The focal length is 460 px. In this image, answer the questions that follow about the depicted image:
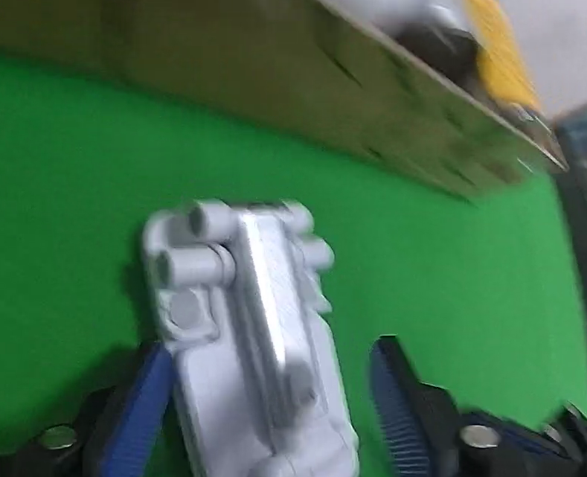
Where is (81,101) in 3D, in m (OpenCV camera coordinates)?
(-0.060, -0.039, 0.116)

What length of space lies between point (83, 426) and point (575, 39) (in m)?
2.192

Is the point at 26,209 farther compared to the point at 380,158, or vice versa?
the point at 380,158

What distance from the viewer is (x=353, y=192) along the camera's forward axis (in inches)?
8.00

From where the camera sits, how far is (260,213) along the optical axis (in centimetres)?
12.6

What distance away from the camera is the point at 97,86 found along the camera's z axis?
121mm

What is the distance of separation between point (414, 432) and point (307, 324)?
0.179 feet

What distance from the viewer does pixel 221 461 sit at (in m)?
0.109

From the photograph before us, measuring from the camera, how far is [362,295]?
7.40 inches

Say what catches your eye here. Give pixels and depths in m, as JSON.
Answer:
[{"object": "white phone stand", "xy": [260, 382], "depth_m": 0.120}]

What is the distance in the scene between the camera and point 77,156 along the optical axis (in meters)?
0.112

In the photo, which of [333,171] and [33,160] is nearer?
[33,160]

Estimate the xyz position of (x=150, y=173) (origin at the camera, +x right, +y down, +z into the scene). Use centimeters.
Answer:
(-4.2, -1.9, 12.9)

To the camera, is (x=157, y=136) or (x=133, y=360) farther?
(x=157, y=136)

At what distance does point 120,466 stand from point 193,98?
0.381ft

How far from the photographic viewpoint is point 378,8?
14.3 cm

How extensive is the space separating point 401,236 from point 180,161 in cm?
12.6

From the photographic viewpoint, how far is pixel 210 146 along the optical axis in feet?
0.488
